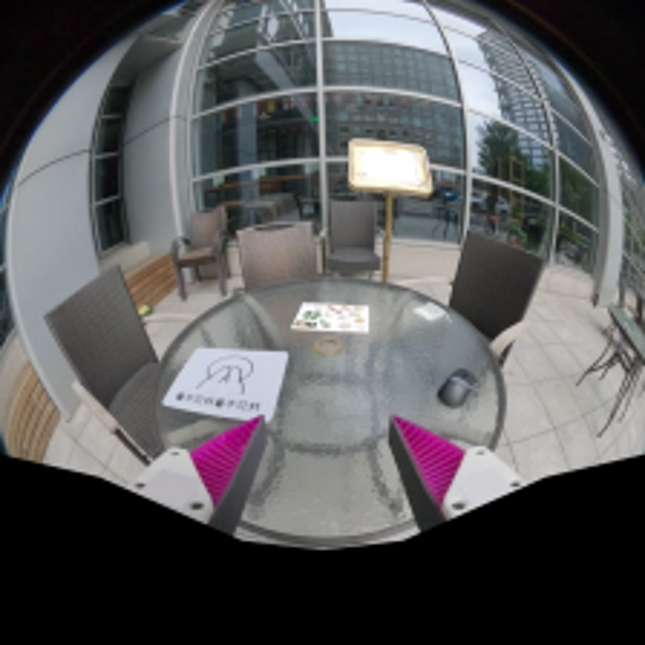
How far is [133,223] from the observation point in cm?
265.7

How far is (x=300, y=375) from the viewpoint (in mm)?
535

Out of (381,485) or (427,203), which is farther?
(427,203)

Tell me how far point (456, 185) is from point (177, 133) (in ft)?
12.143

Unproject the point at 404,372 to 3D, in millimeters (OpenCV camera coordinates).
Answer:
(180, 113, 530)

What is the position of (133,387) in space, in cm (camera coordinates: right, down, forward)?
(-90.2, 31.3, 91.4)

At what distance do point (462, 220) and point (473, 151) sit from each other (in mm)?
1019

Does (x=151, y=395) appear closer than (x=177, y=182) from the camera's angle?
Yes

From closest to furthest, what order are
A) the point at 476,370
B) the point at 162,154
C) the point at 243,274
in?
1. the point at 476,370
2. the point at 243,274
3. the point at 162,154

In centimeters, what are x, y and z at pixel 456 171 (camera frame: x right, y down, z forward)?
(159.9, -180.3, 229.5)

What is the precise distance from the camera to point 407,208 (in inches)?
114.90

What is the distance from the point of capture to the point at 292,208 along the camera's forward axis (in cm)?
305.1

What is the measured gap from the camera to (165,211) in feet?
8.381

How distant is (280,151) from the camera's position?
2618 mm

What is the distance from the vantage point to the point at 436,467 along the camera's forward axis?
0.089m

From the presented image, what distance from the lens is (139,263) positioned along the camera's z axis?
8.480ft

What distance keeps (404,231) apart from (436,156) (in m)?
1.133

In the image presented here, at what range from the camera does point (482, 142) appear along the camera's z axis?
2.069m

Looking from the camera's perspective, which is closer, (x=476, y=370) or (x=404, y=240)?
(x=476, y=370)

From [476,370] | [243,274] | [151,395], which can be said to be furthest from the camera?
[243,274]

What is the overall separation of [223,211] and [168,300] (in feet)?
4.289

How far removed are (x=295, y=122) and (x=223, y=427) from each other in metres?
3.333

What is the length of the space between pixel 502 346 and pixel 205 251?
9.682 feet
